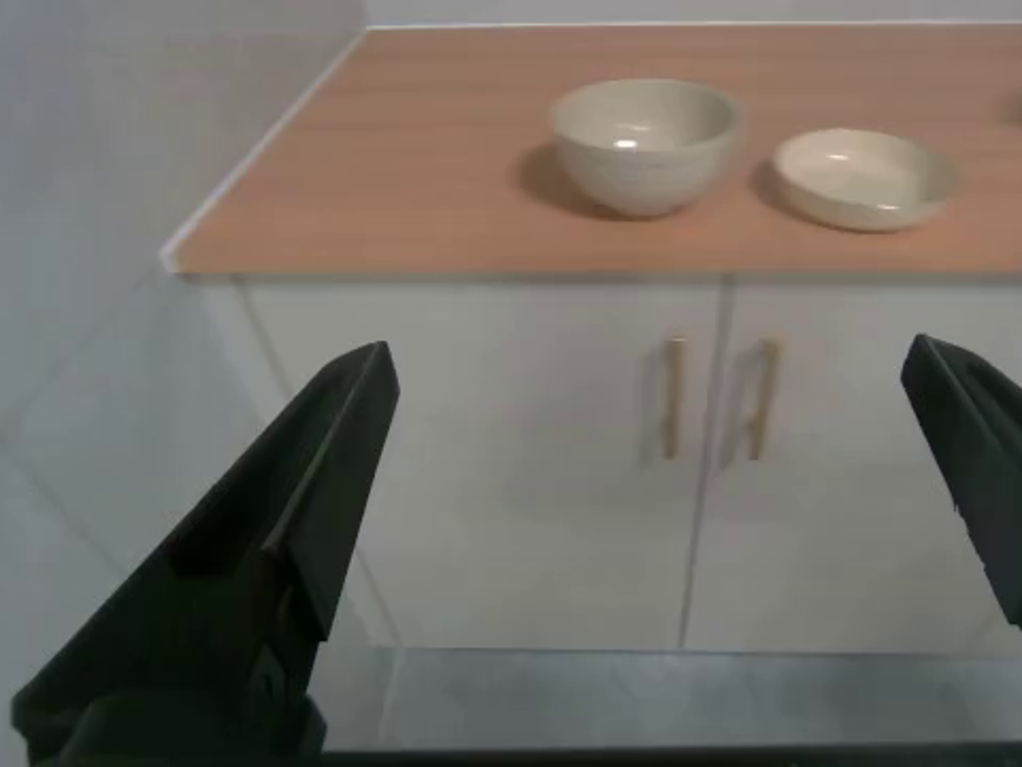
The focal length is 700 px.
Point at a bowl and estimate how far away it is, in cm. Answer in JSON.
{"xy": [644, 131], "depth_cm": 56.6}
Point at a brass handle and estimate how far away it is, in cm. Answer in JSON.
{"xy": [771, 350], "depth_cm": 56.1}
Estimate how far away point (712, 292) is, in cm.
52.4
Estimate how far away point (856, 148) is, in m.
0.578
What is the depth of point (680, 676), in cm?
102.8
